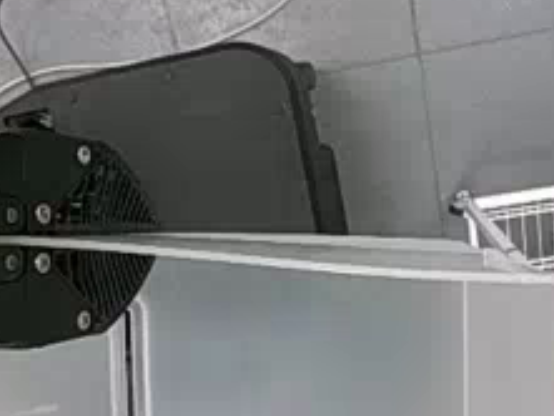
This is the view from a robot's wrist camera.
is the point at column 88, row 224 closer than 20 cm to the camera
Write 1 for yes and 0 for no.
1
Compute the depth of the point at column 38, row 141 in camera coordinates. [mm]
Close to 145 mm.
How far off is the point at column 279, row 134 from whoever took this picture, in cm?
The point at column 279, row 134 sits about 66.2 cm away.
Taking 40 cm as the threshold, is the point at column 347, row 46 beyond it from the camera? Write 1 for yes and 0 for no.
1
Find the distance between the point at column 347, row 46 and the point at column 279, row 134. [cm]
The distance is about 36.7 cm.
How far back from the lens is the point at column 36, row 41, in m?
Estimated at 1.055 m.
